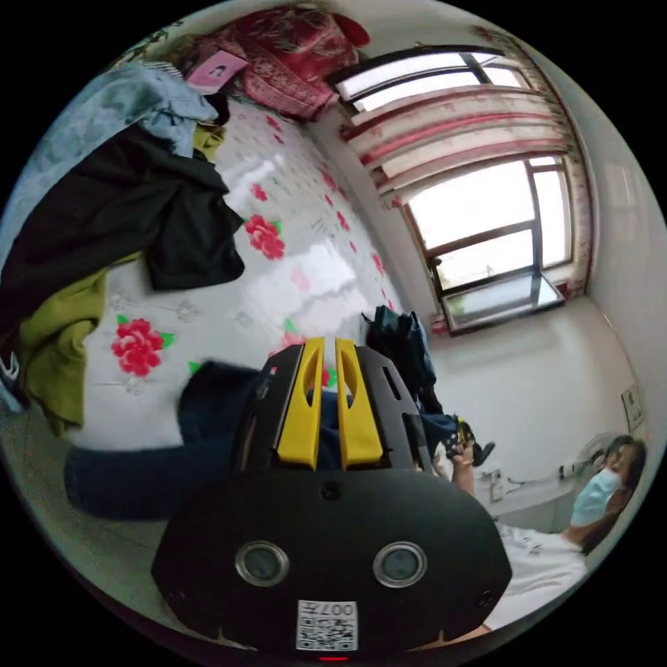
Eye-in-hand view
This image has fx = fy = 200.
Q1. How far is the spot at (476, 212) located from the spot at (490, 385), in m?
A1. Around 1.694 m.

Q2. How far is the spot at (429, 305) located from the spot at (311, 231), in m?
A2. Around 1.592 m.

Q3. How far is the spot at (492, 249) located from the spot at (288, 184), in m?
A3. Around 2.078 m.

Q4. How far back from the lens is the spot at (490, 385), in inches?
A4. Close to 59.7 in.

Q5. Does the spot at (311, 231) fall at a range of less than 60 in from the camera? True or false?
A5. true

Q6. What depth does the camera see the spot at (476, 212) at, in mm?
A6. I'd estimate 1364 mm.

